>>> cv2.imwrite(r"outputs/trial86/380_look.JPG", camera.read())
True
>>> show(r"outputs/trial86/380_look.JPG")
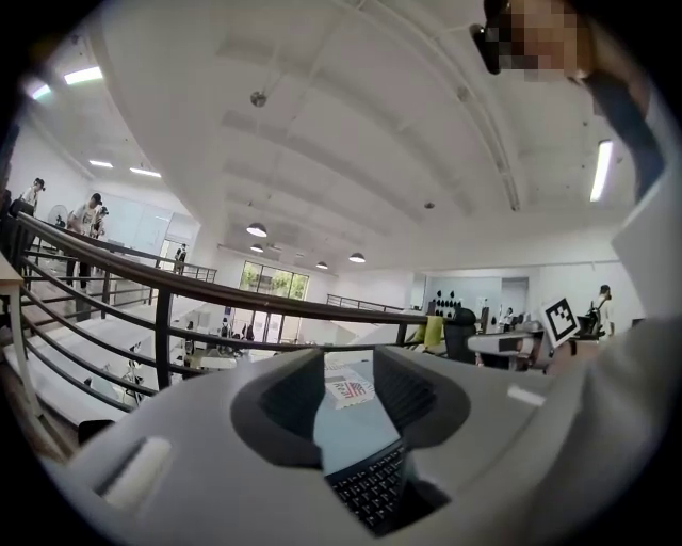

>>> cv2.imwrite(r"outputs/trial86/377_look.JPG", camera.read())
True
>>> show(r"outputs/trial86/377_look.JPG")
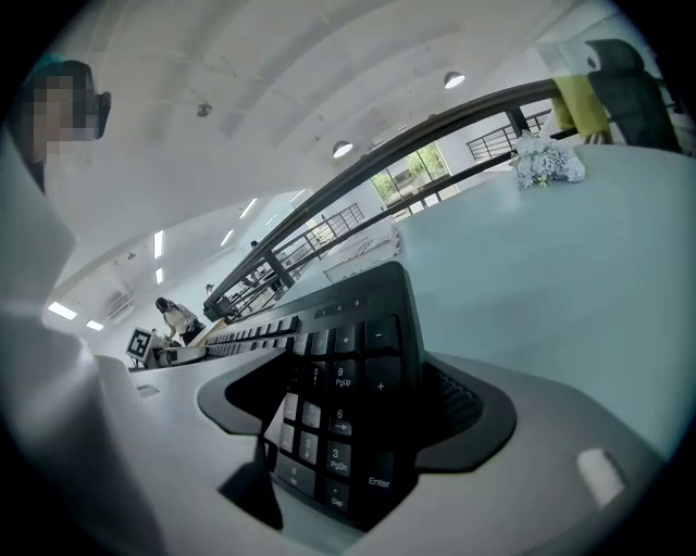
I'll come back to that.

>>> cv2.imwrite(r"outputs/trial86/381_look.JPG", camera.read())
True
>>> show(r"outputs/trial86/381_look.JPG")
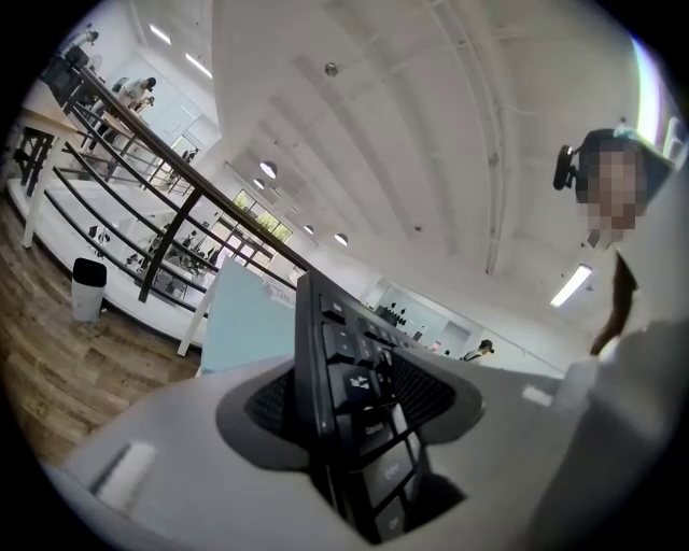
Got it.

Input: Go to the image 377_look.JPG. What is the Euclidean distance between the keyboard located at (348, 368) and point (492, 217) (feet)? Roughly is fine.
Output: 1 foot
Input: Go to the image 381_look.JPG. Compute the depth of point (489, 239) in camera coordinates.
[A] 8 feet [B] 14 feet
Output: [A]
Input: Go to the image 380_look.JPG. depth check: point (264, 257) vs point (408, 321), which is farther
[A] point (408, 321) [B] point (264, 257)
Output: [B]
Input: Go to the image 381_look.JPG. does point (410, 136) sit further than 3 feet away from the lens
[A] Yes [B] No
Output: [A]
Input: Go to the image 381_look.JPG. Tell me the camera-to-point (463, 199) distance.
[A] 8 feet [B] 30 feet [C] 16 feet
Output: [A]
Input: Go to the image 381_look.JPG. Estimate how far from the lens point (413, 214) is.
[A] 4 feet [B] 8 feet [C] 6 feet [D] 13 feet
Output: [D]
